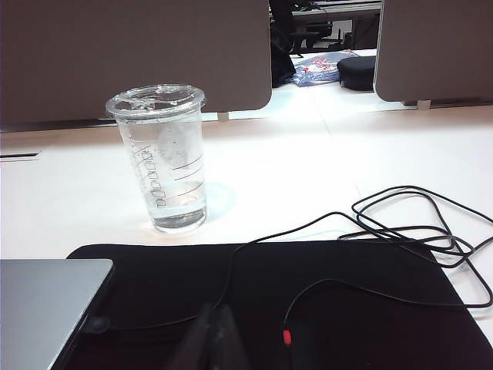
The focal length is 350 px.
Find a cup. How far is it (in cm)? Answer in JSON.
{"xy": [156, 116], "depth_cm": 31.7}
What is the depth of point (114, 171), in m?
0.553
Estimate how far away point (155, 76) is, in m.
0.680
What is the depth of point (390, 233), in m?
0.373
